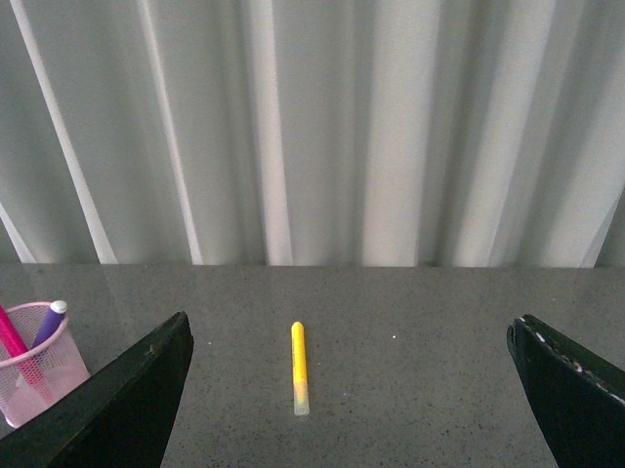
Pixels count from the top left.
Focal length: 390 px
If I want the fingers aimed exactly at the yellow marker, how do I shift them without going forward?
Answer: 0.025 meters left, 0.283 meters down
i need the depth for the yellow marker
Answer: 0.433 meters
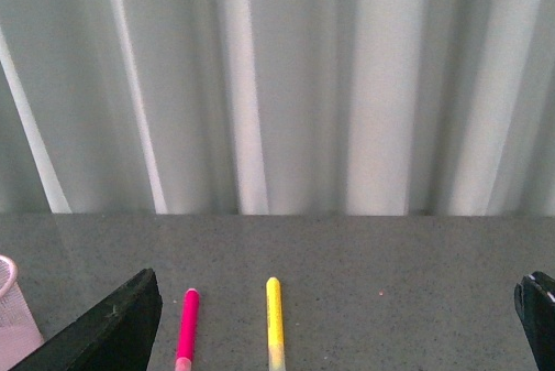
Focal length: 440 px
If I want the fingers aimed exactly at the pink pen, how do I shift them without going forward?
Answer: 0.121 meters left, 0.281 meters down
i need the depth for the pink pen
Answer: 0.436 meters
